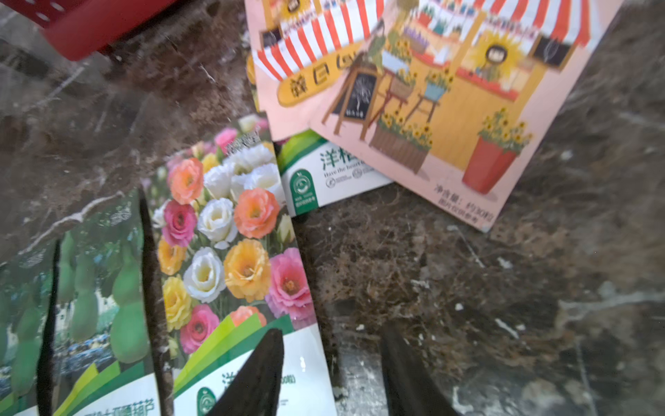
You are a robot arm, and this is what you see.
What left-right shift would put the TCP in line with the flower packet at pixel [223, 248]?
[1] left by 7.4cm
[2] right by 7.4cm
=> [1] left by 7.4cm
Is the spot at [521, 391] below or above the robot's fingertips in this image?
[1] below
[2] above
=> [1] below
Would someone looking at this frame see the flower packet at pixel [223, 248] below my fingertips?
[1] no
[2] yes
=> [1] no
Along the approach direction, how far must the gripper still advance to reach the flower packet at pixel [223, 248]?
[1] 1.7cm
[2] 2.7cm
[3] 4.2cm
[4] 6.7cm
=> [4] 6.7cm
